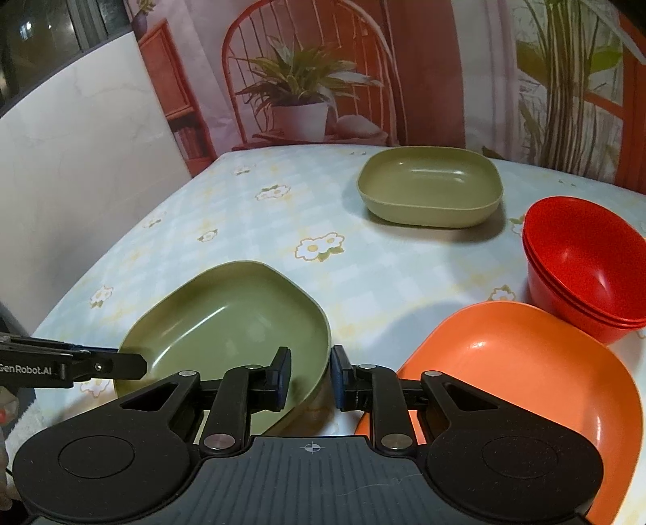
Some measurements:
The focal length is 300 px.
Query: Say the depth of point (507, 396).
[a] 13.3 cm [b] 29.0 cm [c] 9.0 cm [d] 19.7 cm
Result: [a]
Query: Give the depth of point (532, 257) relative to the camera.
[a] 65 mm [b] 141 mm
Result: [b]
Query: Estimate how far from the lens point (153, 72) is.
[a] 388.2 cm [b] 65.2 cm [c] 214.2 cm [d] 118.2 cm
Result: [b]
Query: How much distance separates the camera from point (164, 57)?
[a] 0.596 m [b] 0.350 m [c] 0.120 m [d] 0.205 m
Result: [a]
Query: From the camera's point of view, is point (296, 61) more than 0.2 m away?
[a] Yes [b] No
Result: [a]
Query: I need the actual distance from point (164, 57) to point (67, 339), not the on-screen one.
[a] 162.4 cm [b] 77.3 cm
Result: [b]
